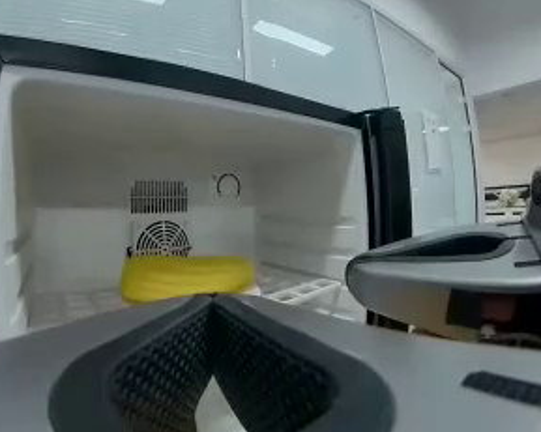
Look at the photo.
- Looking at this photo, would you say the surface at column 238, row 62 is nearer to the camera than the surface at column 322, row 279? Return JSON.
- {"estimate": false}
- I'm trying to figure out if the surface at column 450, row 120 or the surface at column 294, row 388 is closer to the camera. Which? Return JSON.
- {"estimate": "surface at column 294, row 388"}
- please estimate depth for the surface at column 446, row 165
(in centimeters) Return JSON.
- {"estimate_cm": 234}
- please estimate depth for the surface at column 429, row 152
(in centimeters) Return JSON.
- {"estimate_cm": 209}
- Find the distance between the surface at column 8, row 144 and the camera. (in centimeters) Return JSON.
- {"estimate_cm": 12}
